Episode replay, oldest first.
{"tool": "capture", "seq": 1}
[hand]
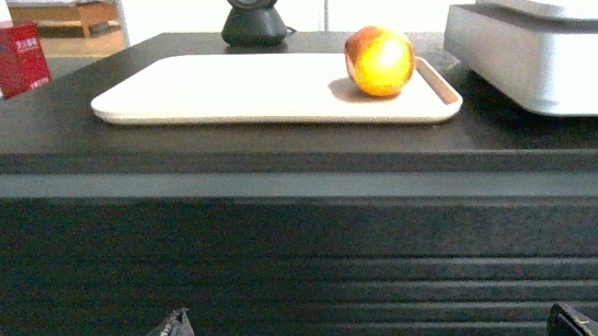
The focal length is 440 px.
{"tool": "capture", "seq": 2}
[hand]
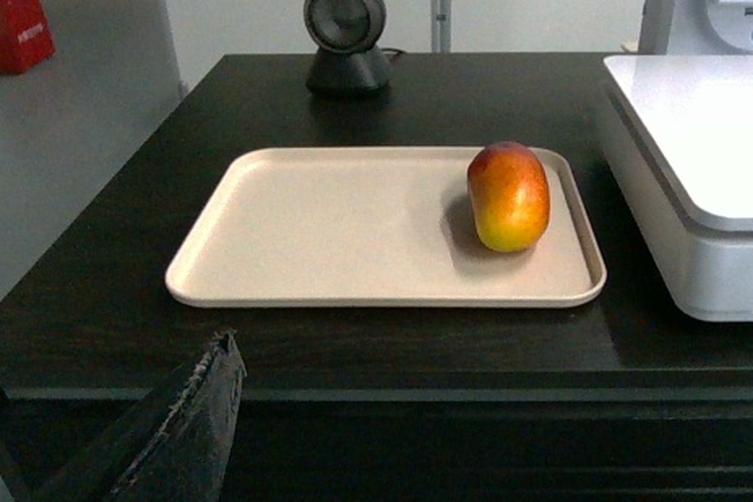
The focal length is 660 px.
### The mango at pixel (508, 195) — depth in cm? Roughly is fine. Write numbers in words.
forty-seven centimetres

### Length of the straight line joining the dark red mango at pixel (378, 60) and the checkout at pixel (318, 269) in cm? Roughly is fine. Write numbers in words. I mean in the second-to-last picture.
nineteen centimetres

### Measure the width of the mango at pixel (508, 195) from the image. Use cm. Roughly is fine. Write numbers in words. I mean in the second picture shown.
six centimetres

